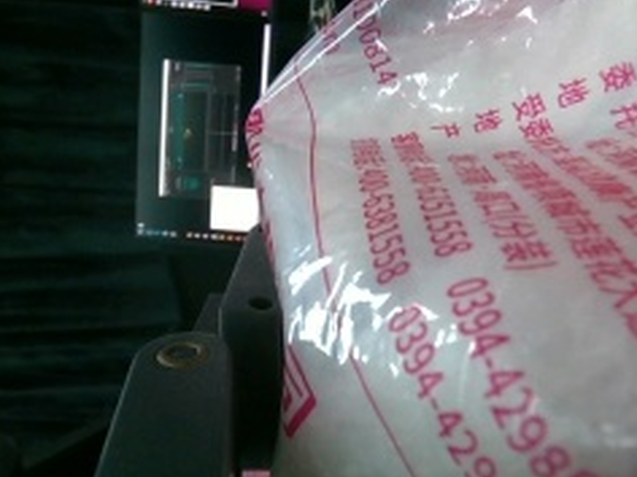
1. How far does the spot at pixel <1, 394> lie from the point of view of this shot? Round it.
about 273 centimeters
2. How far does the spot at pixel <71, 392> lie from the point of view of this shot? Round it.
about 271 centimeters
3. How far does the spot at pixel <184, 144> lie from the point of view of this shot? Round it.
about 220 centimeters
4. How far does the spot at pixel <155, 98> lie from the point of view of this shot? Round it.
about 218 centimeters
5. How far does the spot at pixel <71, 284> lie from the point of view of this shot? Round it.
about 263 centimeters
6. How far does the spot at pixel <236, 203> lie from the point of view of this shot? Round it.
about 222 centimeters
7. Guess how far the spot at pixel <201, 22> is from the lens. Round it.
about 214 centimeters
8. Estimate how far the spot at pixel <184, 144> lies from the spot at pixel <201, 22> in the physical scene. Round it.
about 43 centimeters
